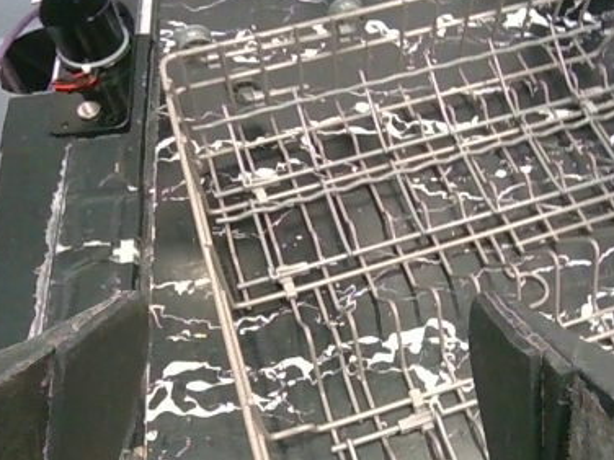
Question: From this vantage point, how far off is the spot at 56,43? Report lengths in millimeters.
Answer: around 572 millimeters

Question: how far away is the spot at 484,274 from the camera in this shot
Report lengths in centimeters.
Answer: around 46.7 centimeters

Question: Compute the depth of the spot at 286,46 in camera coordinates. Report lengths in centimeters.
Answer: around 60.5 centimeters

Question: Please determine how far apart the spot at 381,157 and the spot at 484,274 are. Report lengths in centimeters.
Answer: around 13.3 centimeters

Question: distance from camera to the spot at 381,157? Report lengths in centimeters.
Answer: around 53.2 centimeters

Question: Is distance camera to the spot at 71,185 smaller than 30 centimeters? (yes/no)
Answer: no

